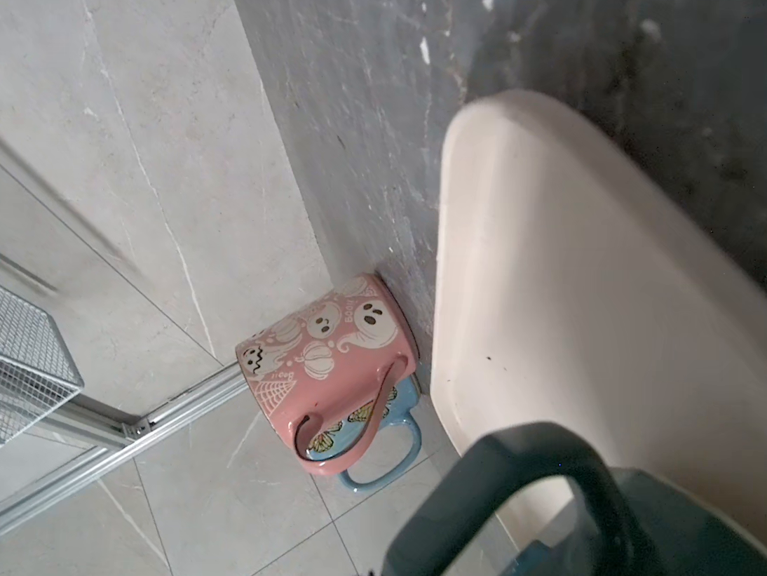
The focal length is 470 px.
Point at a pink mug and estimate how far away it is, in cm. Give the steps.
Pixel: (331, 359)
Edges: (301, 309), (374, 434)
Apparent span = √((374 - 301)² + (434 - 309)²) = 145 px
Actual span ≈ 10.1 cm
Depth = focal length · actual span / apparent span = 470 · 10.1 / 145 = 32.7 cm
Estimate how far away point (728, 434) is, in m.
0.10
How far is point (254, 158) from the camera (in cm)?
51.4
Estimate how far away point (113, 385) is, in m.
0.70
